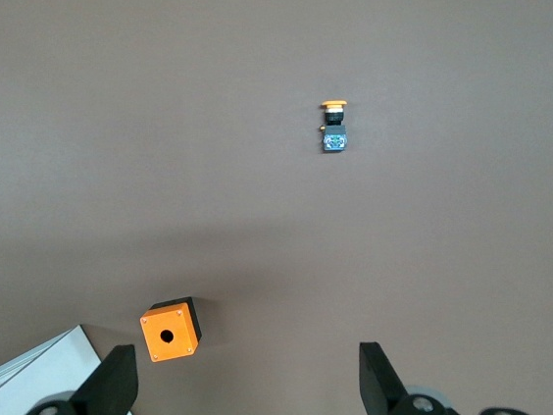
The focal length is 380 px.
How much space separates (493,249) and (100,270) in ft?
2.213

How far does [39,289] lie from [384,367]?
714 mm

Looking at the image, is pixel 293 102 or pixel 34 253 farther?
pixel 34 253

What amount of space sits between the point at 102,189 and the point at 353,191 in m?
0.425

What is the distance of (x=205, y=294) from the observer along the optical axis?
65.8 centimetres

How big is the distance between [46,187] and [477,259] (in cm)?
74.5

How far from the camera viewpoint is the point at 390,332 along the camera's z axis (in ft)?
2.152

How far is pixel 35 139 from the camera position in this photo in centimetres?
63.6

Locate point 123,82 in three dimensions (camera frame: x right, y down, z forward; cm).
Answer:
(-25.3, -20.5, 62.2)

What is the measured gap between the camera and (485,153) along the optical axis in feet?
2.025

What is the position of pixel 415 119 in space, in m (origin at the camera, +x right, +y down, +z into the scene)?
(0.224, -0.143, 0.615)

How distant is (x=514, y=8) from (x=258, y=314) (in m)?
0.641

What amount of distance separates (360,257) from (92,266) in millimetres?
465

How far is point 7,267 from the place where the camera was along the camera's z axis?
2.171ft

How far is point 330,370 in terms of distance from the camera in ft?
2.189

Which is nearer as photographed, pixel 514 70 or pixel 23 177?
pixel 514 70

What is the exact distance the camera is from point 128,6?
608mm

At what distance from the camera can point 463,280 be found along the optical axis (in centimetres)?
64.2

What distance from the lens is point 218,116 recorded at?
0.624 meters

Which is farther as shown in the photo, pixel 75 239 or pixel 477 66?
pixel 75 239

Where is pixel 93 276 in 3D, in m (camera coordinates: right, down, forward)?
(-0.322, 0.121, 0.660)
